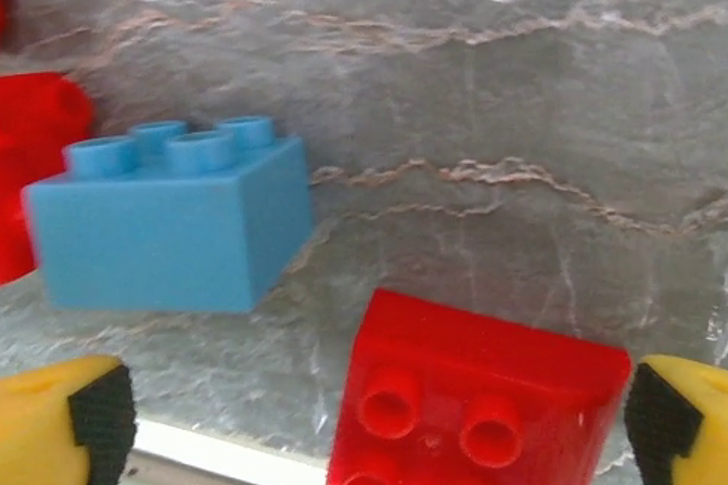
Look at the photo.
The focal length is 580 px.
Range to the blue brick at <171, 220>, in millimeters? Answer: 78 mm
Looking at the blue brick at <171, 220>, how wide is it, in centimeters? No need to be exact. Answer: 4 cm
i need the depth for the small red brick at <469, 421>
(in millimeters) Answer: 88 mm
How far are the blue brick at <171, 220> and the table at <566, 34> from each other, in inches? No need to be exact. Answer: 3 in
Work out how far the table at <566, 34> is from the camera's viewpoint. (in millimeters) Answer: 94 mm
